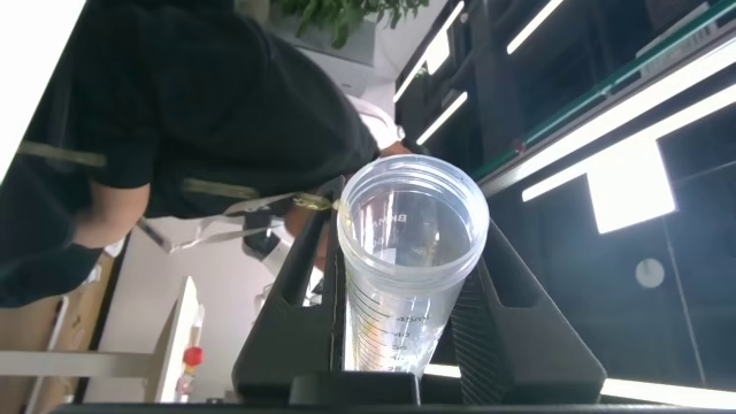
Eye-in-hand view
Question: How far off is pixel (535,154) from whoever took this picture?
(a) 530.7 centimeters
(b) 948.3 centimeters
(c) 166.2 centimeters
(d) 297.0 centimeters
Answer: (d)

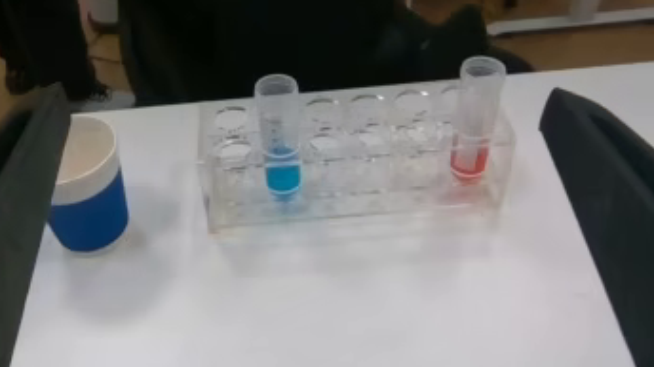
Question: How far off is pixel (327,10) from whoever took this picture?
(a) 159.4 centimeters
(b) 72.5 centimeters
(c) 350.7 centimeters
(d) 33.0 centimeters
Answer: (b)

